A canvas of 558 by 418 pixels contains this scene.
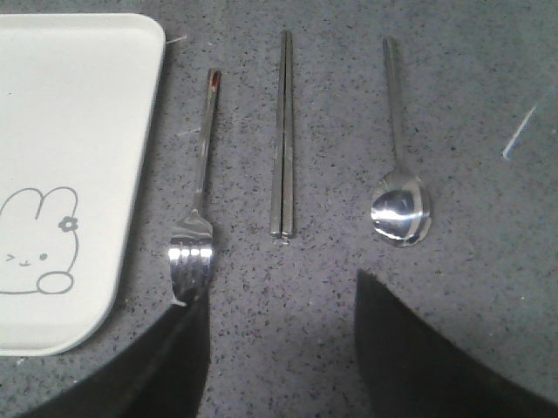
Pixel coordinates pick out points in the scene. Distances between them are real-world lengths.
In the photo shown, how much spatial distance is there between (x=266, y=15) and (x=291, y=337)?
0.268 metres

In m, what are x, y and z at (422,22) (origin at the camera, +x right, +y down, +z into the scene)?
(0.121, -0.146, 0.358)

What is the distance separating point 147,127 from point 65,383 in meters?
0.160

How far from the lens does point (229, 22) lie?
0.363 m

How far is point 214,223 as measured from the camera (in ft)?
0.873

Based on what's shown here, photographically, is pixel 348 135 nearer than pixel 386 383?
No

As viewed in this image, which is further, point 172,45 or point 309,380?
point 172,45

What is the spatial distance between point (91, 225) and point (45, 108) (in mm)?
110

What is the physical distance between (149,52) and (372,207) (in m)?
0.214

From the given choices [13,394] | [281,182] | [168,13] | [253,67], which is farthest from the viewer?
[168,13]

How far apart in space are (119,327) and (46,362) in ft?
0.129

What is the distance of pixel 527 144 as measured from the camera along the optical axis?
292 mm

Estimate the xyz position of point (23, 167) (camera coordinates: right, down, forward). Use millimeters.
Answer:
(-168, -21, 288)

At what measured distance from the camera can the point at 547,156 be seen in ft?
0.940

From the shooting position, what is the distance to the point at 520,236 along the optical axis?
25.8 centimetres

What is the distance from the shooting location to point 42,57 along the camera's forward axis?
0.341 meters

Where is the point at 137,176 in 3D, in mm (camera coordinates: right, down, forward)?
(-87, -14, 271)

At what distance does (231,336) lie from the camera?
231mm

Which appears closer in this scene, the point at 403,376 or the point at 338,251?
the point at 403,376

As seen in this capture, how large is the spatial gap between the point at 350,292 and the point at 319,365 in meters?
0.043

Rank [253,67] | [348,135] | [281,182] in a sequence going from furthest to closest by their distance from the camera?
1. [253,67]
2. [348,135]
3. [281,182]

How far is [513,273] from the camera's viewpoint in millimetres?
246

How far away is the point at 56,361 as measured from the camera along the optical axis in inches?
8.91
